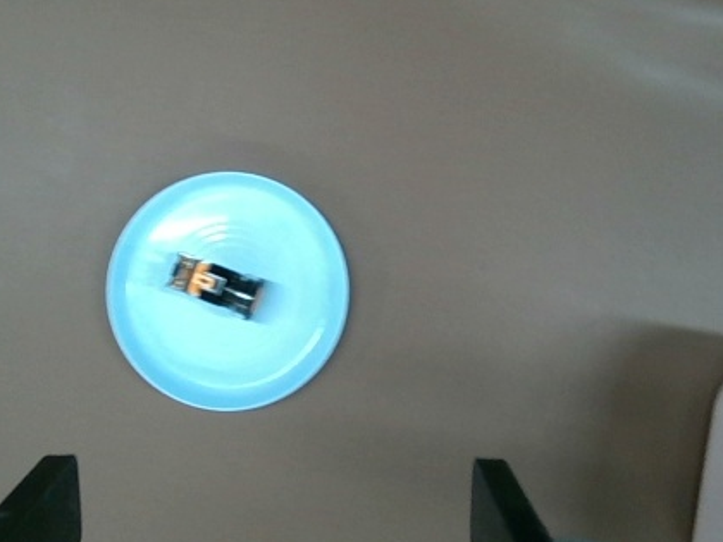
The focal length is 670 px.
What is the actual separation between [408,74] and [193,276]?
0.241 meters

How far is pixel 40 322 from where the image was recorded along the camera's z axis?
51.9 cm

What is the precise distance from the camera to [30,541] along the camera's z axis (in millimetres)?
125

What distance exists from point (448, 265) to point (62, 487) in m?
0.436

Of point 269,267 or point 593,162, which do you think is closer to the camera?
point 269,267

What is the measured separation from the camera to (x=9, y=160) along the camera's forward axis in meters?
0.517

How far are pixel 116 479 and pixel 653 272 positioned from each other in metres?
0.469

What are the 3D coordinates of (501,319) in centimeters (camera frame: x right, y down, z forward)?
(11.4, 3.9, 55.6)

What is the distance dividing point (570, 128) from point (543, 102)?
0.103ft

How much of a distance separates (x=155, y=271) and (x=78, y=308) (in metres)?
0.070

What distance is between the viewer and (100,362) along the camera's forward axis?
523 millimetres

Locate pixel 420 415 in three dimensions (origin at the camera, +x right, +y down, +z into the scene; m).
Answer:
(0.047, 0.116, 0.549)

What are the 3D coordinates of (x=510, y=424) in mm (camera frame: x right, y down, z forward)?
(120, 124, 556)

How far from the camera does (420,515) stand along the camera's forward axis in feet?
1.796

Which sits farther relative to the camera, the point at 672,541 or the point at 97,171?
the point at 672,541

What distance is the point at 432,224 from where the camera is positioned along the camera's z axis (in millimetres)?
552

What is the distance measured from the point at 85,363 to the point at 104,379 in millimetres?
20

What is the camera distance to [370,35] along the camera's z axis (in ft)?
1.799

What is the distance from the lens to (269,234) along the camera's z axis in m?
0.529

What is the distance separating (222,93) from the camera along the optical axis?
0.536 meters

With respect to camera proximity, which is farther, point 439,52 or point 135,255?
point 439,52
